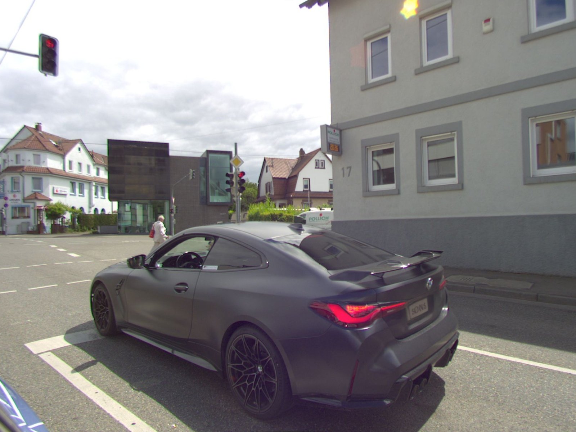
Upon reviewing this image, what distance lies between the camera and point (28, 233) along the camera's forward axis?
141ft

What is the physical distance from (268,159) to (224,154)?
8.99 m

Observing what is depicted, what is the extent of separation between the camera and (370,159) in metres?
10.6

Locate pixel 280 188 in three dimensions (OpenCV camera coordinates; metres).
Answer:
(-0.91, -3.57, 47.41)

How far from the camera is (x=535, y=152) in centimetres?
795

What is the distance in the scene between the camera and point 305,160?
1943 inches

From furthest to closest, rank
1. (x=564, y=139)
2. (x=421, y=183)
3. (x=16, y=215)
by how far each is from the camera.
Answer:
(x=16, y=215) → (x=564, y=139) → (x=421, y=183)

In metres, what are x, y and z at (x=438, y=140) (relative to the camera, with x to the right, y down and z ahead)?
(3.91, -1.90, 9.30)

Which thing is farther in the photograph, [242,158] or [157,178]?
[157,178]

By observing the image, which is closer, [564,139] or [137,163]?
[564,139]

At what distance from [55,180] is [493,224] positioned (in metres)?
51.8

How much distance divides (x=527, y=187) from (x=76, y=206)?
54717 millimetres

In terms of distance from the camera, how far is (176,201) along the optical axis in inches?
1596

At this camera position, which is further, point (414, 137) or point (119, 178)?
point (119, 178)

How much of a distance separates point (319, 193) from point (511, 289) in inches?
1547

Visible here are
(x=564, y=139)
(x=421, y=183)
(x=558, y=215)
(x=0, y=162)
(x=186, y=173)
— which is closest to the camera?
(x=558, y=215)

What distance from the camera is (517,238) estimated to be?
26.1 ft

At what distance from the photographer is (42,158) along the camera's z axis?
4535 cm

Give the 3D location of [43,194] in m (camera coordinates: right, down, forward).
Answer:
(-30.42, -2.56, 44.96)

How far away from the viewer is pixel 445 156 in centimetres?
1312

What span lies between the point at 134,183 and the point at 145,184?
1.02m

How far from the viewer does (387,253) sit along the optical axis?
3.52m

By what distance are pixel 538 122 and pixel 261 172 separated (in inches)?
1760
